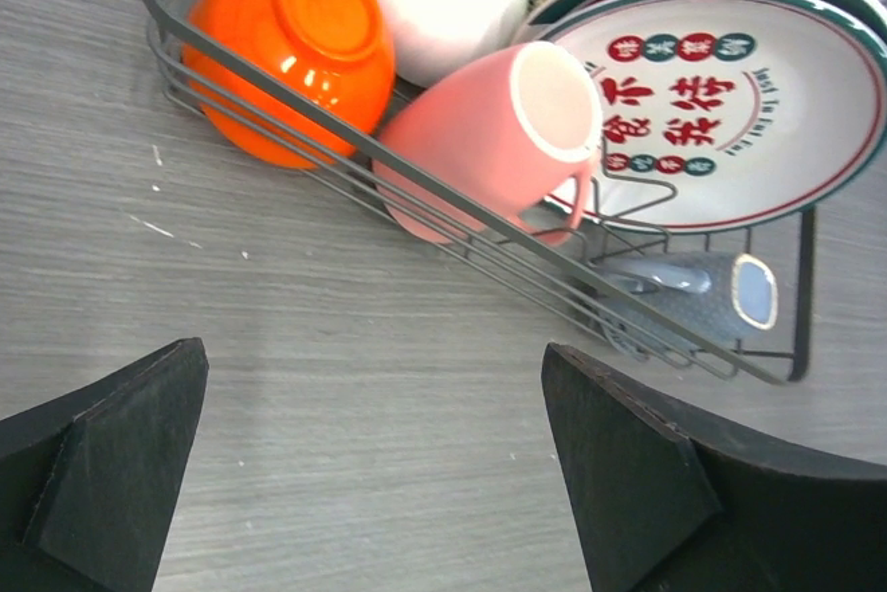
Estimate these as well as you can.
[request] Should the TCP slide left or right to align with the orange-red bowl at pixel (289, 10)? Return JSON.
[reply] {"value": "left"}
[request] Tell me the sideways distance I'd have to cover to line up with the small grey-blue mug at pixel (711, 289). In centimeters, please. Return JSON. Use signs: + is right.
[reply] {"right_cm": 19.1}
[request] how far in front of the tool tip is the orange-red bowl at pixel (289, 10), along the approach
In centimeters, please. Return JSON.
[reply] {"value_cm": 17.3}
